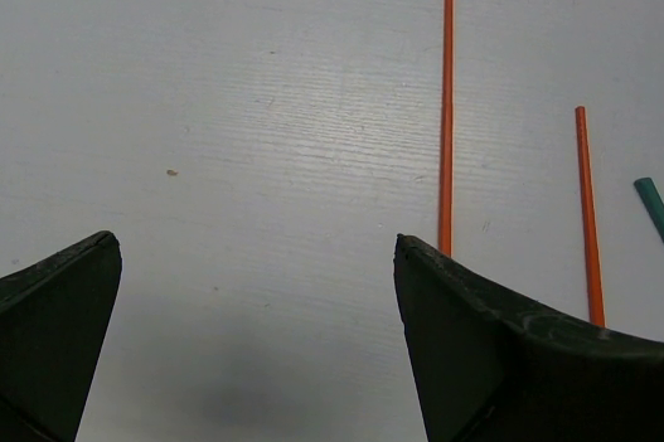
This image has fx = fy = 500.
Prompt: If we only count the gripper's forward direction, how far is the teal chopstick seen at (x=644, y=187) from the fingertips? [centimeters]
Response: 10.5 centimeters

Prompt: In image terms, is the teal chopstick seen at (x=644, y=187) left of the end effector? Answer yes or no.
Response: No

